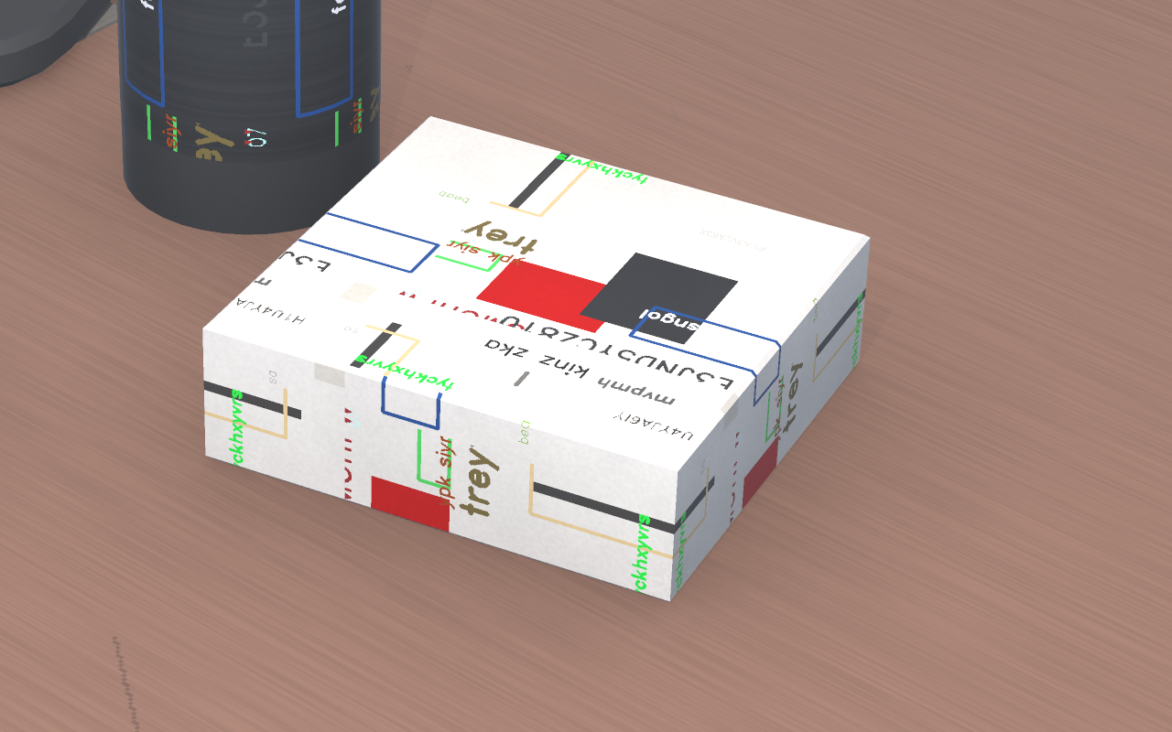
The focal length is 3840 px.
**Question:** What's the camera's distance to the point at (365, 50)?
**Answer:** 684 millimeters

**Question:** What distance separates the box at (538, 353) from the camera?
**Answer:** 612 millimeters

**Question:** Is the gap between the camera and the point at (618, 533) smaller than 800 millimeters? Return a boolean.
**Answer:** true

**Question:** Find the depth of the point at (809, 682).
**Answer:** 586 millimeters

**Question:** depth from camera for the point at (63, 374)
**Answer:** 650 millimeters

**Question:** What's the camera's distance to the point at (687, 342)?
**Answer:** 616 millimeters

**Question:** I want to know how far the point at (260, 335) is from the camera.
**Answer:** 614 millimeters

